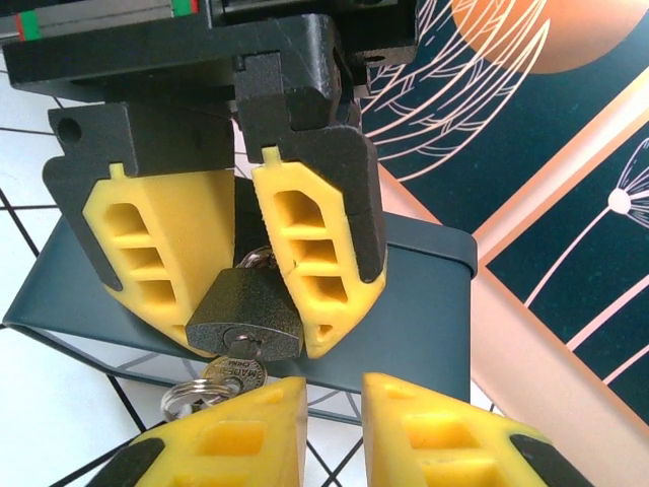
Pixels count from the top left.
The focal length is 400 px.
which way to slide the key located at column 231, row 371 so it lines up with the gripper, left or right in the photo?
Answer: Right.
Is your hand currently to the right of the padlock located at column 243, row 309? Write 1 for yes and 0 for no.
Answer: 1
